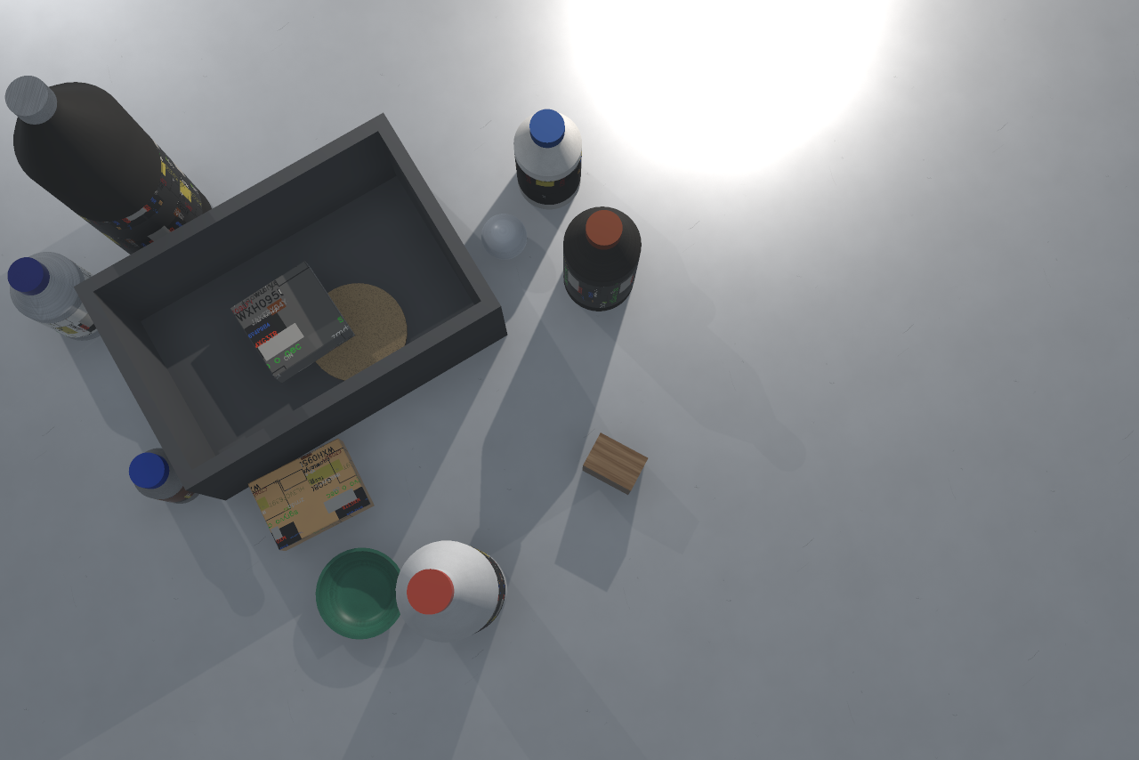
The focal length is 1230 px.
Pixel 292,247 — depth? 1159 mm from the camera.
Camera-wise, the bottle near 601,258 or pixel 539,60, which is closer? Should be the bottle near 601,258.
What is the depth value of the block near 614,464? The block near 614,464 sits about 1080 mm away.
